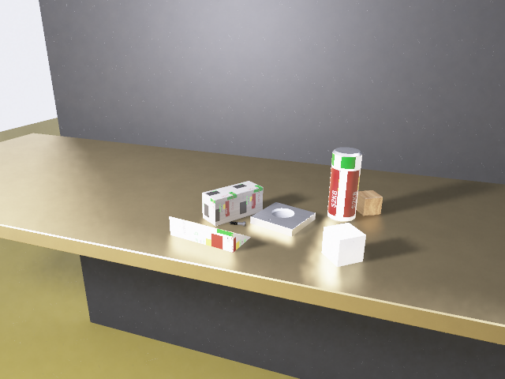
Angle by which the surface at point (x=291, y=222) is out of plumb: 89°
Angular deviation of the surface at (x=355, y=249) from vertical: 0°
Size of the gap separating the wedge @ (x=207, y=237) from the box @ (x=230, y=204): 5mm
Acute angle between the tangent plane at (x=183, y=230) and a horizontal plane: 90°
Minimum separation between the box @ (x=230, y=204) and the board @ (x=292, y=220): 11mm
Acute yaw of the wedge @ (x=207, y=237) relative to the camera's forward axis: 62°
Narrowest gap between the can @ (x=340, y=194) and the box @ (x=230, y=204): 127mm
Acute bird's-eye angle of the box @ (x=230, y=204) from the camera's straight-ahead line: 52°
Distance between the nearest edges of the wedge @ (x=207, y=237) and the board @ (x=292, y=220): 43mm
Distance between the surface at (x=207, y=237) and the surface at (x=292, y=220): 163mm
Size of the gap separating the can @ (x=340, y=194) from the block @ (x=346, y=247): 94mm
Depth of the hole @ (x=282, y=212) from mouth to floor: 5mm
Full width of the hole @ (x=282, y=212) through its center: 44mm
